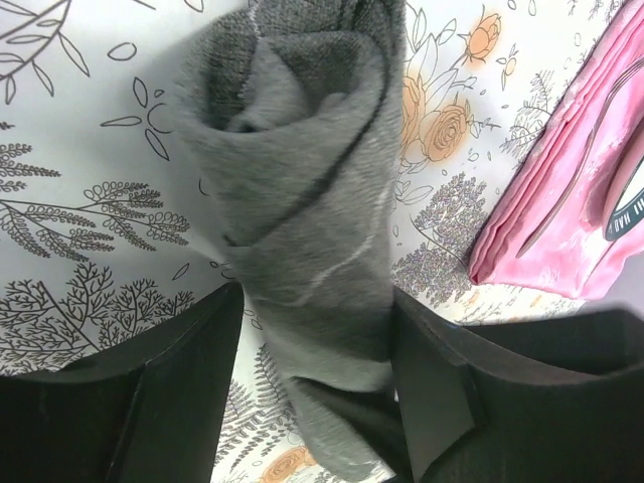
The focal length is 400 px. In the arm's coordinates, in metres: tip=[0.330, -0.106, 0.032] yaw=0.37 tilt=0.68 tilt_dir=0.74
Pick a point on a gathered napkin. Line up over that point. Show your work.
Gathered napkin: at (571, 262)
Where the gripper would land: (284, 267)
Gap right in the image ≈ 0.345 m
Gap up in the image ≈ -0.158 m
Image right, in the arm's axes = (cos(yaw), sin(yaw)) = (cos(0.37), sin(0.37)) = (0.932, 0.362)
Image up, in the arm's axes = (-sin(yaw), cos(yaw)) = (-0.362, 0.932)
Move = gap right · image right + gap up · image up = 0.345 · (0.932, 0.362) + (-0.158) · (-0.362, 0.932) = (0.379, -0.022) m
Target = tip + move = (0.330, -0.106) + (0.379, -0.022) = (0.709, -0.128) m
Length of the move = √(0.379² + (-0.022)²) = 0.380 m
Lined up before the move (within 0.02 m)? 0.380 ≥ 0.02, so no
